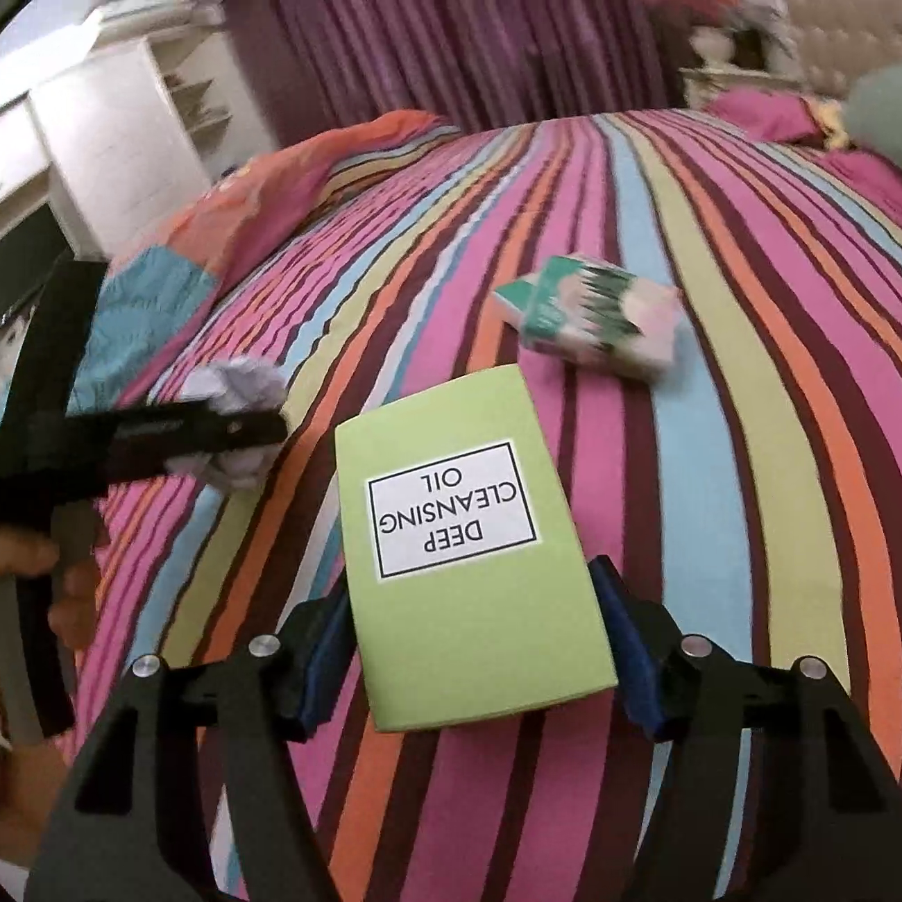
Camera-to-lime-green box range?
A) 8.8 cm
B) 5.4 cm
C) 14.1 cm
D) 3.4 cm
A)
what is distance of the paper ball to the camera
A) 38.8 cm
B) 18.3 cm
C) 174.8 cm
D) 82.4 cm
B)
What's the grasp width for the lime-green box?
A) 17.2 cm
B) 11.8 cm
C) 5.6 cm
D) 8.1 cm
C)
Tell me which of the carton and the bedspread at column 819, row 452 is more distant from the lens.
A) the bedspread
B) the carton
B)
